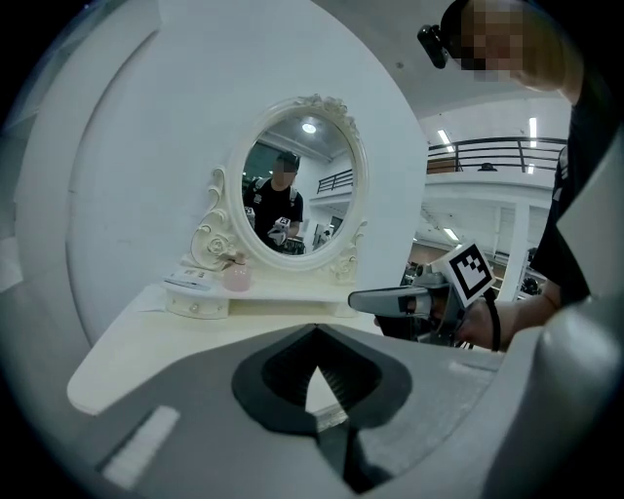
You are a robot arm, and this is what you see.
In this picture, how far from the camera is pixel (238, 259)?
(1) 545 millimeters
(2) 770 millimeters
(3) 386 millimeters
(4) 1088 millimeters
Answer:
3
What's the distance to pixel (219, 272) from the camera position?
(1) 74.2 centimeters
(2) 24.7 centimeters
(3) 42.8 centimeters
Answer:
3
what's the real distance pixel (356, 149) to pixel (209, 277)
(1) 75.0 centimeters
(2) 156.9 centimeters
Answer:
1
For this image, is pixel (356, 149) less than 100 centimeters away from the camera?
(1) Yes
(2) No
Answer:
1
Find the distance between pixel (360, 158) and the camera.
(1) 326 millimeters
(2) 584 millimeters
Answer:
2
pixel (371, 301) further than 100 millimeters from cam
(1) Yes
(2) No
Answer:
1
